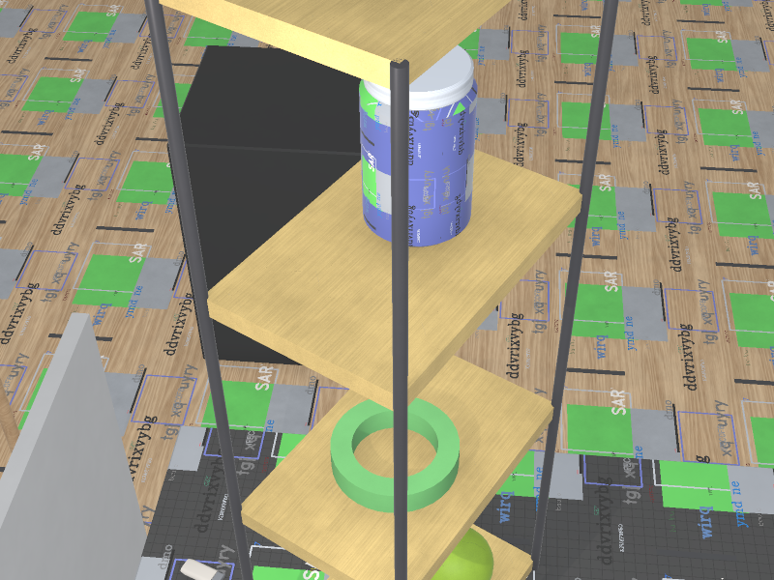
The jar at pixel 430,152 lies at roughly 31.2 inches from the camera.
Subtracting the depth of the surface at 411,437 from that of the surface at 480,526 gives 9.9 inches.
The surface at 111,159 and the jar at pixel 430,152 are 102.3 inches apart.
